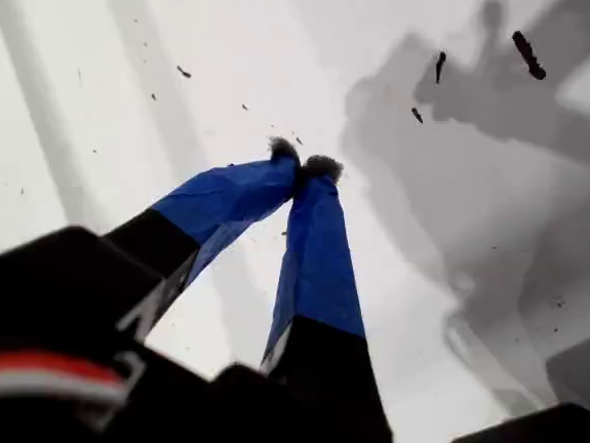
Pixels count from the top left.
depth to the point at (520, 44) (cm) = 15.5
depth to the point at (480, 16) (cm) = 16.1
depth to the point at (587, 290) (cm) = 16.1
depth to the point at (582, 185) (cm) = 15.5
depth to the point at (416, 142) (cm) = 18.6
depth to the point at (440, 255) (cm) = 19.1
